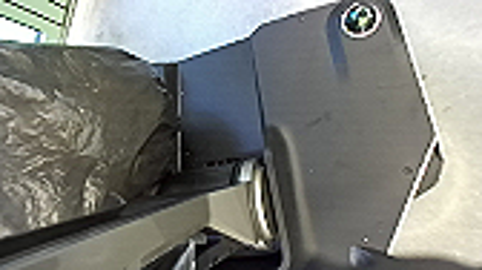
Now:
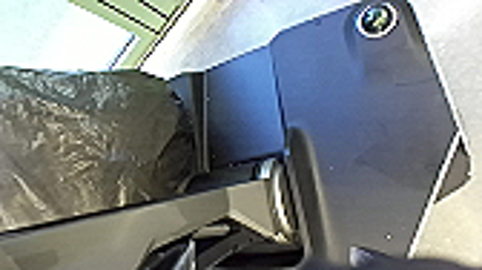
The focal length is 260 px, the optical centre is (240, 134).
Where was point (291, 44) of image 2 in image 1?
[275, 40]
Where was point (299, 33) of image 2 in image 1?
[282, 27]
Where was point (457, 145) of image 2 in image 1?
[433, 149]
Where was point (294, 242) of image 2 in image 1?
[272, 247]
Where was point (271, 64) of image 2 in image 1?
[250, 59]
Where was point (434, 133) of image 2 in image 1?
[414, 137]
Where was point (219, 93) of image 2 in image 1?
[195, 87]
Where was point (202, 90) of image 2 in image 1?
[176, 83]
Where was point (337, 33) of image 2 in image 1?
[322, 31]
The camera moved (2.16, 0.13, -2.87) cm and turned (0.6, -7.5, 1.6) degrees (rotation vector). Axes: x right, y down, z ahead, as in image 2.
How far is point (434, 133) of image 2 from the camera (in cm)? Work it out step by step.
Match in image 1: (414, 137)
Lens distortion: small
Corrected for the turn = (414, 137) rotated by (-0.6, 7.5, -1.6) degrees = (468, 134)
Disparity in x = 468 - 434 = 34 px
Pixels from centre = 468 - 240 = 228 px
Depth = (focal length · move right - pixels from centre · move ahead) / disparity = (260 · 2.16 - 228 · (-2.87)) / 34 = (561.6 - (-654.36)) / 34 = 1215.96 / 34 = 35.8 cm
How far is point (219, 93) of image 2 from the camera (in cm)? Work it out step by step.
Match in image 1: (195, 87)
Lens distortion: small
Corrected for the turn = (195, 87) rotated by (-0.6, 7.5, -1.6) degrees = (228, 91)
Disparity in x = 228 - 219 = 9 px, too small to triangulate
Depth ≈ 56.3 cm
